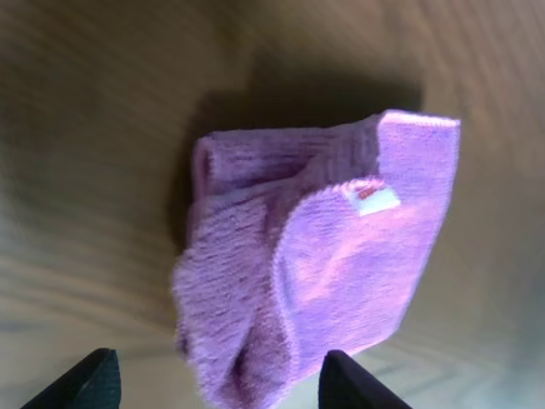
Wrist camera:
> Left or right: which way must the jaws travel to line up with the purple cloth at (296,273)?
right
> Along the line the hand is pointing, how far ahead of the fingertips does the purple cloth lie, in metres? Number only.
0.067
